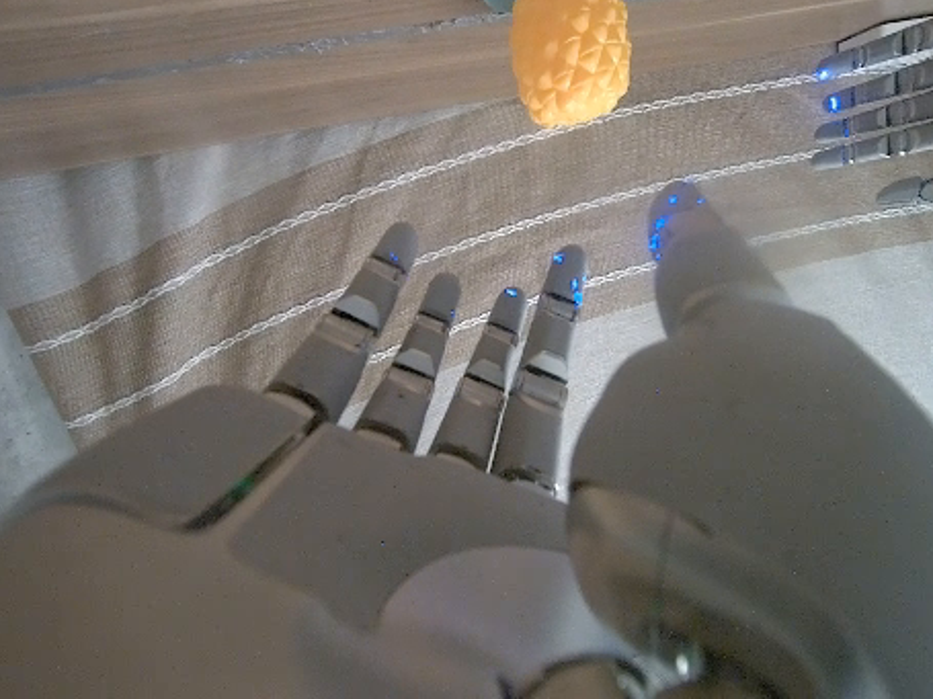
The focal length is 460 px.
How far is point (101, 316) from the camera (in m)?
0.614
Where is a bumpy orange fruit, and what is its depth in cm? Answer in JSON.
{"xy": [566, 54], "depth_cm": 29.7}
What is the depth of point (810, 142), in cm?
70.6
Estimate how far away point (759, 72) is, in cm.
68.2
